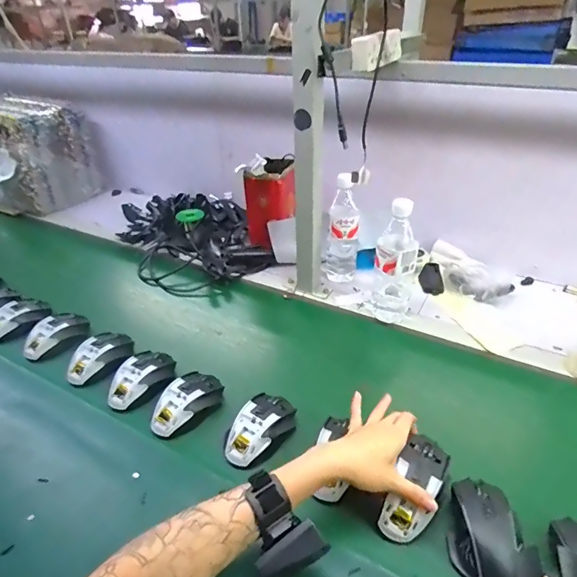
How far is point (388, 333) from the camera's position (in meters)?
0.871

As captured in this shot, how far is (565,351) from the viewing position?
2.329 feet

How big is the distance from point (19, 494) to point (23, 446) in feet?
0.316

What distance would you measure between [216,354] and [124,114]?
2.904 feet

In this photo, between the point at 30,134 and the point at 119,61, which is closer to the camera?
the point at 119,61

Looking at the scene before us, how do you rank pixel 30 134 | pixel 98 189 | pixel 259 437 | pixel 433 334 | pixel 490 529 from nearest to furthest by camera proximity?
pixel 490 529 → pixel 259 437 → pixel 433 334 → pixel 30 134 → pixel 98 189

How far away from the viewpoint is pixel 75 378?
2.245 feet

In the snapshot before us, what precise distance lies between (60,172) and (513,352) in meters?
1.237

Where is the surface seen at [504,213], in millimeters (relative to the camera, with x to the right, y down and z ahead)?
(450, -157, 890)

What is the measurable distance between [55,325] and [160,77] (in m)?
0.712

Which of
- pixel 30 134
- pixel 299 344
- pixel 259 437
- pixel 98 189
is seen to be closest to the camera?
pixel 259 437

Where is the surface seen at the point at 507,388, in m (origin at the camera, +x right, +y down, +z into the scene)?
(0.423, 0.194, 0.822)

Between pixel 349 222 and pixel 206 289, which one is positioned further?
pixel 206 289

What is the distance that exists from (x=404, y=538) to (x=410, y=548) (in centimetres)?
1.1

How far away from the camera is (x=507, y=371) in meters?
0.821

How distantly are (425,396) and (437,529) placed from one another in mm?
406

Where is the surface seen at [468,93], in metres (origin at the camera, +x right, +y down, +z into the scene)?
(0.328, -0.357, 0.780)

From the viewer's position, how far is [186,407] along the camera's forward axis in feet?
1.986

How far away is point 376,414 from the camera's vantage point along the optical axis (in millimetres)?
539

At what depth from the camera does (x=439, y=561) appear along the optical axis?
0.453 m

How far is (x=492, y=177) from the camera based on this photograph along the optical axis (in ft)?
2.840

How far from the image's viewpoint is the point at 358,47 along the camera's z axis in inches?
26.85

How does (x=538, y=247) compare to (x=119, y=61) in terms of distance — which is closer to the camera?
(x=538, y=247)
